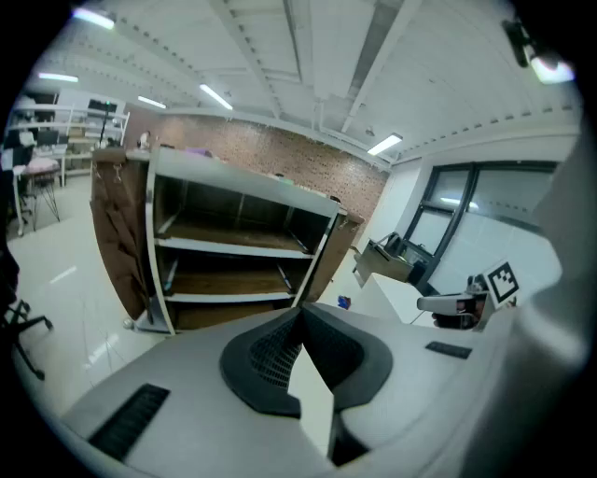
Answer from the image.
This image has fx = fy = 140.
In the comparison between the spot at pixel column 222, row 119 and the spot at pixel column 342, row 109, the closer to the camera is the spot at pixel column 342, row 109.
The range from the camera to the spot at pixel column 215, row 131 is 3.33 meters.
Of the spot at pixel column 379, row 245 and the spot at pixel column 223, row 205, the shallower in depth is the spot at pixel column 223, row 205.
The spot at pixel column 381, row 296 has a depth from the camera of 1.10 meters.
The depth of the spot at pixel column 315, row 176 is 3.63 meters.
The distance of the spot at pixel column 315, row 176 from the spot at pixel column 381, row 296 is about 3.34 meters.
